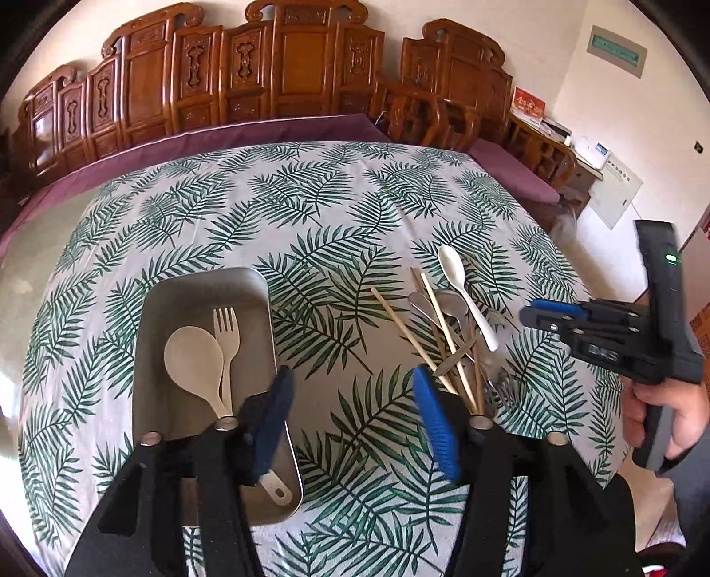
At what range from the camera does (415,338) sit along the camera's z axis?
0.278 m

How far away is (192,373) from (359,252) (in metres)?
0.237

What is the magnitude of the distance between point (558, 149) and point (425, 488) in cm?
147.2

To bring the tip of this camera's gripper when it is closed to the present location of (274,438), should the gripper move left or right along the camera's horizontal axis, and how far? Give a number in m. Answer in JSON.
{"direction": "left", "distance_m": 0.029}

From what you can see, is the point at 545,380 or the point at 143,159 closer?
the point at 545,380

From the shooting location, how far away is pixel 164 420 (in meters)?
0.179

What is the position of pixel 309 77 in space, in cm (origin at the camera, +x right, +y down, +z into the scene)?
(-19.1, -94.8, 85.4)

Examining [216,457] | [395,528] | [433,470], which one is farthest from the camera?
[433,470]

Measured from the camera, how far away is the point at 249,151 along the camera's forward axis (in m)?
0.481

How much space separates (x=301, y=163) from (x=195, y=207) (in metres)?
0.216

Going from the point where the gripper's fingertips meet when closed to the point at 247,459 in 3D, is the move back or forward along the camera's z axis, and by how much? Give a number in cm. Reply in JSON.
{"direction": "back", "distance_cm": 6.2}

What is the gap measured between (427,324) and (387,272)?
0.080 meters

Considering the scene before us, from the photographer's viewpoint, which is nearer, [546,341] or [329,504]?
[329,504]

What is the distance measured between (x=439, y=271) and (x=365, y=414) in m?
0.207

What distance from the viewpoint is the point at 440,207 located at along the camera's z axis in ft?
1.438

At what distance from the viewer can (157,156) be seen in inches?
26.49

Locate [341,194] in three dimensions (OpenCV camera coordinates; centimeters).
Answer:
(-2.2, -17.1, 41.0)

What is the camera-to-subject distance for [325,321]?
275mm

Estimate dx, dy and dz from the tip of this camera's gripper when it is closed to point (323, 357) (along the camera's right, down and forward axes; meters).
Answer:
(-0.029, 0.017, 0.121)

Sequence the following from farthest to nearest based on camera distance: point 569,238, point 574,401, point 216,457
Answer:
1. point 569,238
2. point 574,401
3. point 216,457

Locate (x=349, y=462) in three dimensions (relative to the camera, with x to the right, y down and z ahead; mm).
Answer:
(-4, 132, 198)

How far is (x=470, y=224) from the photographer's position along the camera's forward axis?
422 mm

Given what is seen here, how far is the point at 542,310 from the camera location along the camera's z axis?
198 millimetres

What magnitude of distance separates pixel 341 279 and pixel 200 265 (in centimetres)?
17.5

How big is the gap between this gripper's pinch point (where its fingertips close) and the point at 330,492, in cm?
13.0

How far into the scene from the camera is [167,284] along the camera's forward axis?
0.211 metres

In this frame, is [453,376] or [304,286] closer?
[453,376]
